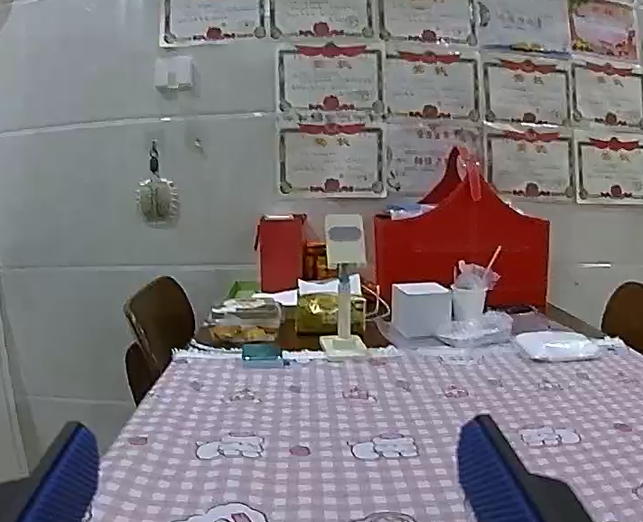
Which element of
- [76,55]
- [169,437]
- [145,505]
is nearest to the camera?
[145,505]

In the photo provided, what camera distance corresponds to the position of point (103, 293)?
56.32 inches

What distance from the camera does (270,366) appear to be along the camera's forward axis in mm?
867

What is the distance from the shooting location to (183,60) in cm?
135.1

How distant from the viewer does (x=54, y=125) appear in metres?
1.360

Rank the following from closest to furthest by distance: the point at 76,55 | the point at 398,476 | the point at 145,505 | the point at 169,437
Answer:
the point at 145,505, the point at 398,476, the point at 169,437, the point at 76,55

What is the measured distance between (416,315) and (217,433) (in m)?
0.515

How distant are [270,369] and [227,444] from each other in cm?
25.8

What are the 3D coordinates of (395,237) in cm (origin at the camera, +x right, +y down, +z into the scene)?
(16.5, -5.4, 124.0)

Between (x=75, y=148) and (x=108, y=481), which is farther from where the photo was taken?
(x=75, y=148)

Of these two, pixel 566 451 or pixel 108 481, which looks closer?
pixel 108 481

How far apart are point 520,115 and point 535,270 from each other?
0.436 m

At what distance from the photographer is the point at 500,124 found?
1.402m

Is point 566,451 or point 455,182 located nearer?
point 566,451

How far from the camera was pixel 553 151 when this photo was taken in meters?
1.415

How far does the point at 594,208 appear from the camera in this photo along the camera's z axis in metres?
1.441

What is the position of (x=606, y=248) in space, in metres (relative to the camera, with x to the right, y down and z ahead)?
(0.824, -0.040, 1.458)

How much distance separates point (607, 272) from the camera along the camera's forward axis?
4.819 ft

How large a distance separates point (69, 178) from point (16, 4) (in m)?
0.559

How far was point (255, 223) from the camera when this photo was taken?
1420 mm

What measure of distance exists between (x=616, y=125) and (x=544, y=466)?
1219mm

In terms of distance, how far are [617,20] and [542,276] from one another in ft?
2.711

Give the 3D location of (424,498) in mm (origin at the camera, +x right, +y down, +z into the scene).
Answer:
(102, 228, 497)
